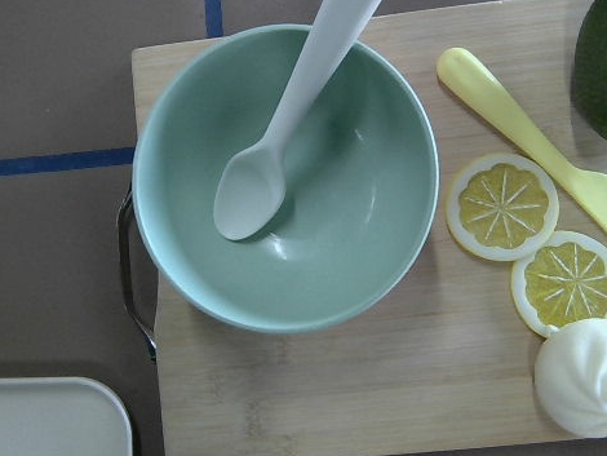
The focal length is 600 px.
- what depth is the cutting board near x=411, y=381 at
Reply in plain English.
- Judging by eye, the cutting board near x=411, y=381 is 32.7 cm from the camera.
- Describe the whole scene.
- A pale green bowl holding a white spoon sits on a wooden board. To its right are a yellow utensil, two lemon slices and a white rounded object with folds, with part of a dark green object at the edge. The surface underneath is dark with blue lines on it, and the corner of a white tray shows at the lower left.
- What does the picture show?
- It shows a top-down view of a green bowl with a white spoon in it on a wooden board, beside lemon slices and a yellow utensil.
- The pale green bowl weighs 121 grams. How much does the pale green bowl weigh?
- The pale green bowl weighs 121 grams.
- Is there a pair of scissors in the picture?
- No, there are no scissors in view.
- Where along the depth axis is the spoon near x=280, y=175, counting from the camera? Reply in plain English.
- The distance from the camera to the spoon near x=280, y=175 is 28.8 cm.
